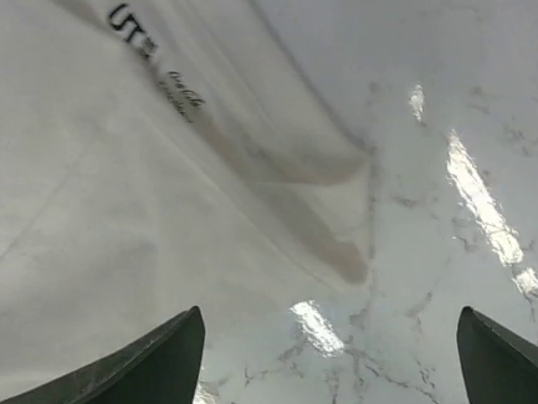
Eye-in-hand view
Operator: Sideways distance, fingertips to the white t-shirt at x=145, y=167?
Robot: 7.9 cm to the left
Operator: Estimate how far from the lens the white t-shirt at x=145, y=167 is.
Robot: 20.8 cm
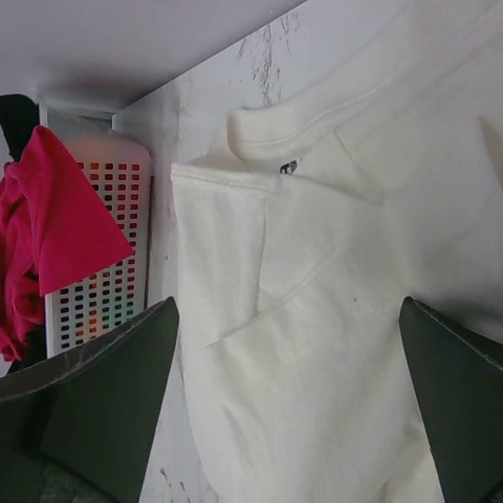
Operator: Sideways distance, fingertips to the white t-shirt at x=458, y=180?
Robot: 5.7 cm to the right
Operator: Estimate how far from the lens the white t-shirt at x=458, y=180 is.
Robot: 13.7 cm
